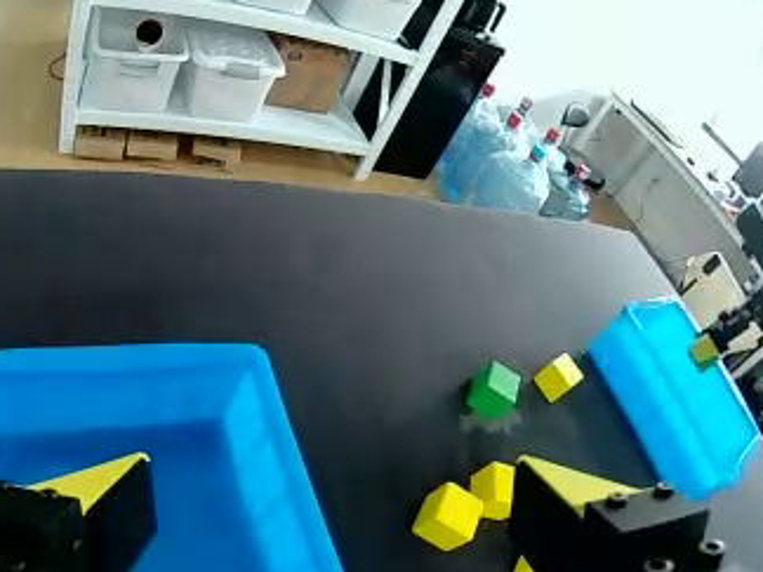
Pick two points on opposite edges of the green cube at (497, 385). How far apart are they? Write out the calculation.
Real span ≈ 4.5 cm
Edge pixels: (478, 415), (510, 368)
Span in pixels = √((510 - 478)² + (415 - 368)²) = 57 px
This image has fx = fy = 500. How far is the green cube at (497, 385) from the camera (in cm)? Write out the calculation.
Depth = focal length · real span / span in pixels = 500 · 4.5 / 57 = 39.5 cm
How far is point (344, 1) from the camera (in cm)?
134.1
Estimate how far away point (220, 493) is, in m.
0.259
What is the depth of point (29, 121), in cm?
142.3
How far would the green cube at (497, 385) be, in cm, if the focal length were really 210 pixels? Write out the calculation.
Depth = focal length · real span / span in pixels = 210 · 4.5 / 57 = 16.6 cm
